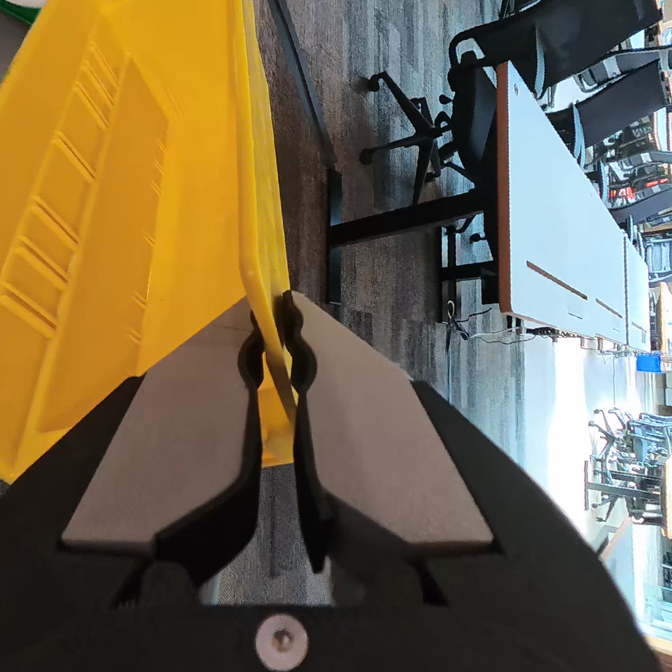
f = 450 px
If I'm looking through this camera, how far away is the empty yellow bin @ <93, 219>?
A: 73.2 cm B: 19.7 cm C: 38.0 cm
-> B
checking depth order, point <479, 562> or point <409, 78> nearer the camera?
A: point <409, 78> B: point <479, 562>
-> B
Find out if point <306, 110> is farther than 300 cm from the camera
A: Yes B: No
-> B
Tell me the distance between the camera and point <547, 280>.
A: 80.2 cm B: 167.2 cm
-> B
Tell me: point <321, 112> or point <446, 537>, which is nearer the camera?
A: point <321, 112> B: point <446, 537>
-> B
Camera distance of point <495, 563>?
A: 10.4 cm B: 6.5 cm
-> B
How far is it from the empty yellow bin @ <93, 219> over to point <306, 110>?
A: 179.6 cm B: 351.1 cm
-> A
